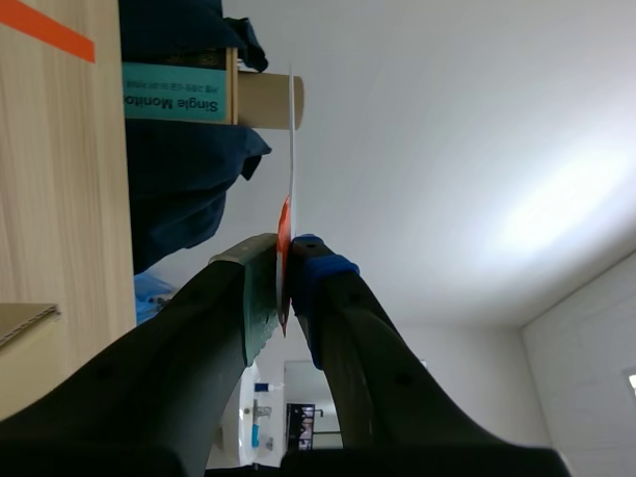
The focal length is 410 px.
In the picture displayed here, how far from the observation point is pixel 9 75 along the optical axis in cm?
26.7

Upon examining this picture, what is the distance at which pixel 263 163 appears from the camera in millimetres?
1300

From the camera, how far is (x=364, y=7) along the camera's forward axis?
89.1 cm

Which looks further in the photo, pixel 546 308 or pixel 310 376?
pixel 310 376

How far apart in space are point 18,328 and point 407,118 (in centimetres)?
113.3

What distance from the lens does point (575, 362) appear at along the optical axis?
6.670 ft

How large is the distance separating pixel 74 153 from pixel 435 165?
1129mm

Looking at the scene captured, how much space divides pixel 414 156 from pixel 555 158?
0.442 m

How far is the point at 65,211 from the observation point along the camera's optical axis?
336 mm

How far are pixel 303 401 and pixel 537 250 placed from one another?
162.1cm

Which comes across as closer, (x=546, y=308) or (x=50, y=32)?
(x=50, y=32)

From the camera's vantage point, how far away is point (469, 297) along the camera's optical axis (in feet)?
6.991

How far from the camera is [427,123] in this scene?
1153mm

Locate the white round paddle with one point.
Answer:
(284, 236)

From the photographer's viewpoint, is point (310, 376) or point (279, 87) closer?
point (279, 87)

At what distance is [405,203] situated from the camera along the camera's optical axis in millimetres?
1467

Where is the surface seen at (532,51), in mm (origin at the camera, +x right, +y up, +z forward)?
(519, 453, 963)

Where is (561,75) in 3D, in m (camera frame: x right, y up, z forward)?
(0.621, 0.416, 1.012)
